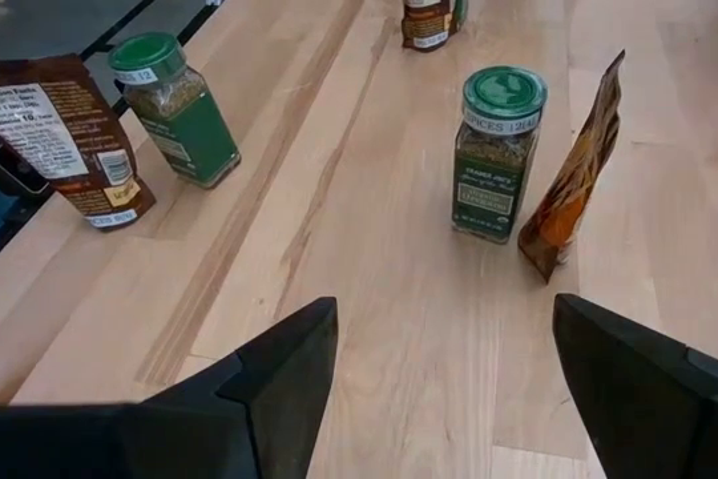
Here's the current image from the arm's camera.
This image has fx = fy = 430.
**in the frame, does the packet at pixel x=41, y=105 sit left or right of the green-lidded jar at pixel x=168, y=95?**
left

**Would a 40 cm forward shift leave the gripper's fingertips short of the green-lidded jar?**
nope

